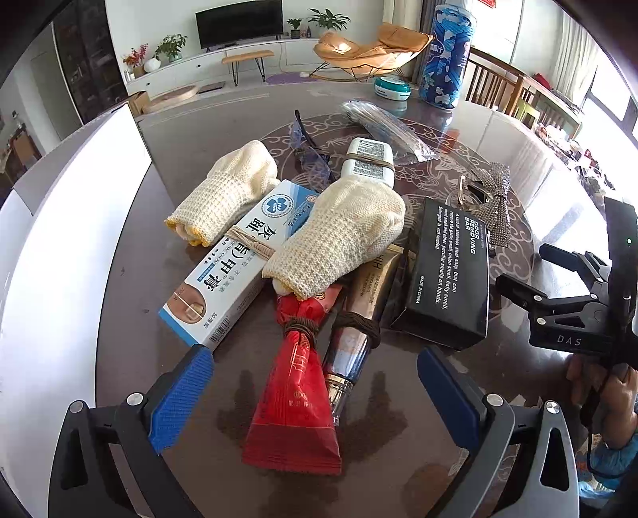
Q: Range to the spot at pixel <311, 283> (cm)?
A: About 12.9 centimeters.
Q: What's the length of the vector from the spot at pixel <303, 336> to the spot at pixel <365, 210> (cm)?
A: I'd say 8.1 centimeters.
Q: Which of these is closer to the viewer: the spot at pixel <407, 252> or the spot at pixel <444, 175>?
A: The spot at pixel <407, 252>, it seems.
